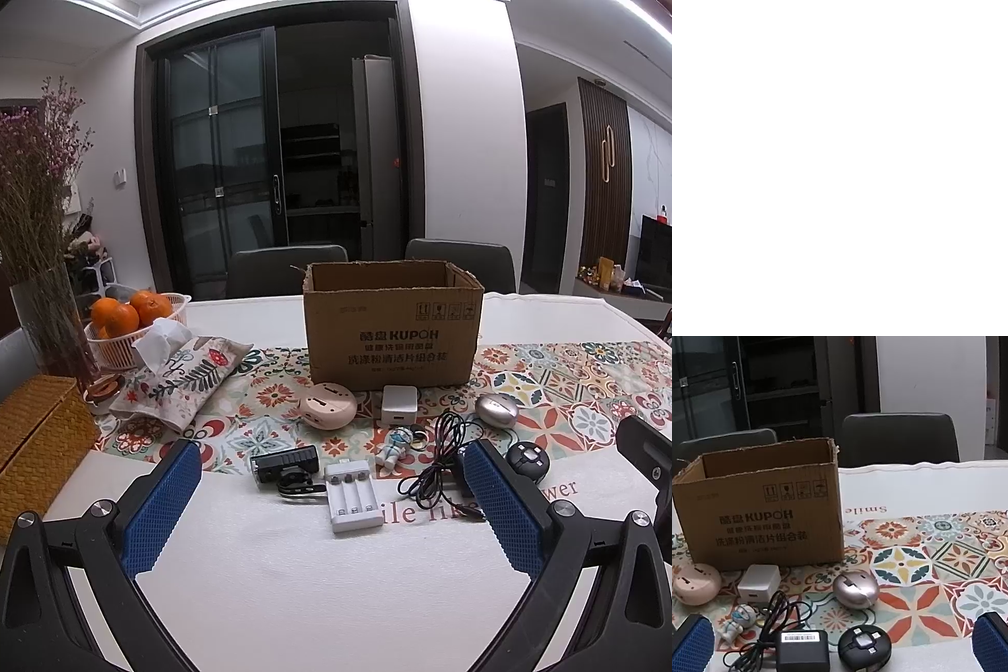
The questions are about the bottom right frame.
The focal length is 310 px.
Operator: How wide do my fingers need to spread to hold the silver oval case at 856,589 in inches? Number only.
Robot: 2.1
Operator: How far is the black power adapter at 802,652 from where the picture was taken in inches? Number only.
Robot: 10.9
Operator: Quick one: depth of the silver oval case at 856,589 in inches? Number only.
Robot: 13.9
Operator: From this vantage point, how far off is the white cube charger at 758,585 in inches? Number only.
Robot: 15.1
